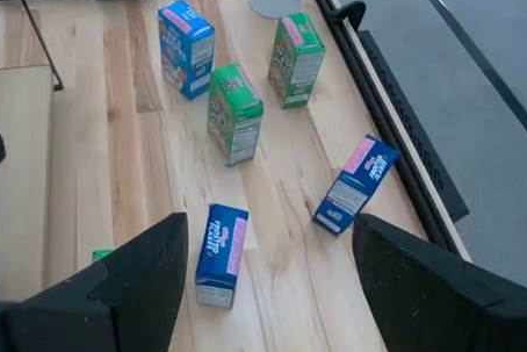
Measured across, the blue cereal box at (355, 185) comes to 1.5 inches.
Based on the photo, the length of the green cereal box at (235, 105) is estimated at 5.3 inches.
The estimated depth of the green cereal box at (235, 105) from the camera is 17.1 inches.
The blue cereal box at (355, 185) is at a depth of 15.7 inches.
